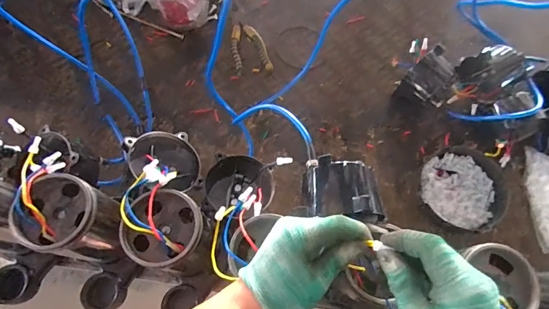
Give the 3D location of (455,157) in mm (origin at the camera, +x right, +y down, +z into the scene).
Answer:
(317, 5, 598)

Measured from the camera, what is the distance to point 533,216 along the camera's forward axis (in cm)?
57.6

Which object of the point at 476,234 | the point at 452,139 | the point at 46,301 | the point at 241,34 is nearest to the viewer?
the point at 476,234

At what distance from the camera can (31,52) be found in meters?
0.671

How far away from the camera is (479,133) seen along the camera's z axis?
634 mm

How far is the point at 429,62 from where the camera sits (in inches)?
24.12

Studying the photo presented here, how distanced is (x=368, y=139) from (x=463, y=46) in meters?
0.289

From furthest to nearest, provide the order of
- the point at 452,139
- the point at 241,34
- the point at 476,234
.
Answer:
the point at 241,34 > the point at 452,139 > the point at 476,234

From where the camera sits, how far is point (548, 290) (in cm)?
41.0

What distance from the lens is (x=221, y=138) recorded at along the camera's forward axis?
2.122 feet

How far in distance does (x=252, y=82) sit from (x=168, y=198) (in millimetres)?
329

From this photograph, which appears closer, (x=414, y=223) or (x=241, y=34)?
(x=414, y=223)

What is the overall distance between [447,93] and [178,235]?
0.546 meters

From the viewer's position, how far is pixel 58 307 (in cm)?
145.2

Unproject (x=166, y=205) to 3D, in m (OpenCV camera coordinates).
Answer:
(-0.131, 0.062, 0.433)

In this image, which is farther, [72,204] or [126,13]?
[126,13]

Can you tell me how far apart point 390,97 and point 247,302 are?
490 mm

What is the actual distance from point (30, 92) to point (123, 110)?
17.3 centimetres

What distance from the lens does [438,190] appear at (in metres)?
0.577

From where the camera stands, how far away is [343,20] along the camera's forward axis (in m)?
0.721

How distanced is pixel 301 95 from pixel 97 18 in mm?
431

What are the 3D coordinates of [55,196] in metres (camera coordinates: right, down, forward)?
(-0.266, 0.052, 0.439)
